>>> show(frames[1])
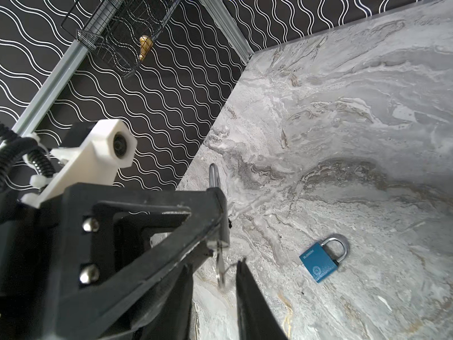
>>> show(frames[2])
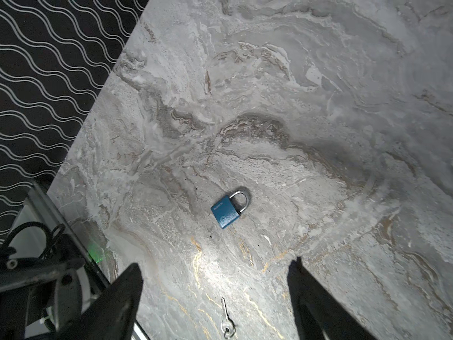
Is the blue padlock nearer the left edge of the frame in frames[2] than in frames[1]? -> Yes.
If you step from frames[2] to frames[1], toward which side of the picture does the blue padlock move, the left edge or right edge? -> Right edge.
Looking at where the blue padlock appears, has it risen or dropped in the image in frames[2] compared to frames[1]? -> Risen.
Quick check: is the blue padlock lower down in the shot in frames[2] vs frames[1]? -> No.
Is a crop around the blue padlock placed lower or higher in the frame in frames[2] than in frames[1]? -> Higher.
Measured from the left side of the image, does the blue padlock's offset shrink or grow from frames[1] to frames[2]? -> Shrink.
